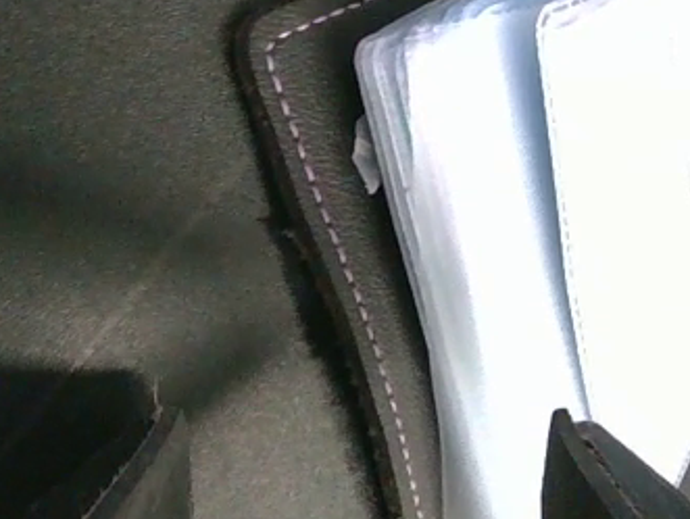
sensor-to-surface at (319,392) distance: 11.6 centimeters
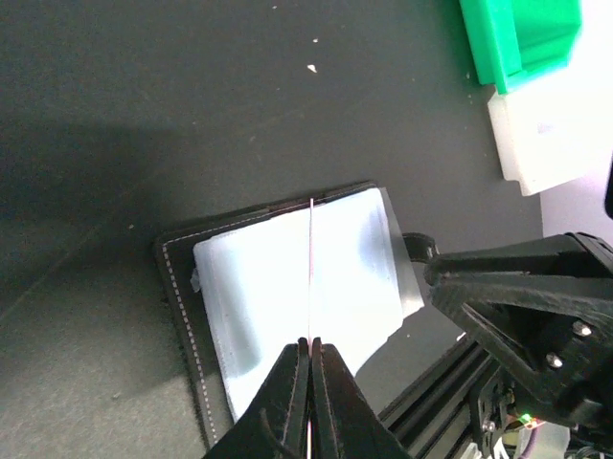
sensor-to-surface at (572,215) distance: 60.5 centimeters
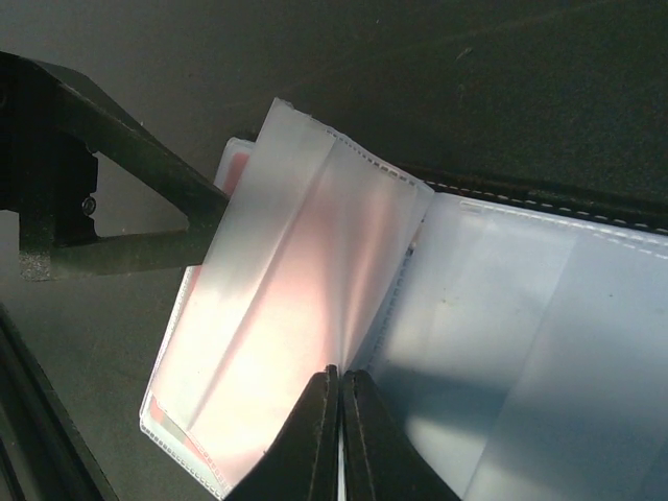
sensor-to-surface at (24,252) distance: 12.5 centimeters
